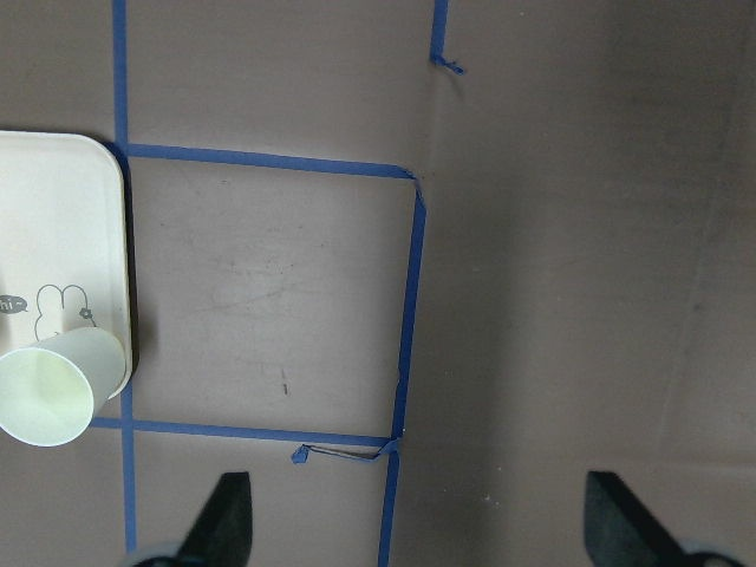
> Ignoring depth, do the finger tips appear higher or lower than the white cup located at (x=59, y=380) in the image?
Lower
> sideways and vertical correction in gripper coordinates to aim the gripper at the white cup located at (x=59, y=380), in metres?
Left: 0.281 metres, down: 0.054 metres
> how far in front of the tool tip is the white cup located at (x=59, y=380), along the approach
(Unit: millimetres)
287 millimetres
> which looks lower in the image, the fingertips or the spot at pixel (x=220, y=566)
The spot at pixel (x=220, y=566)
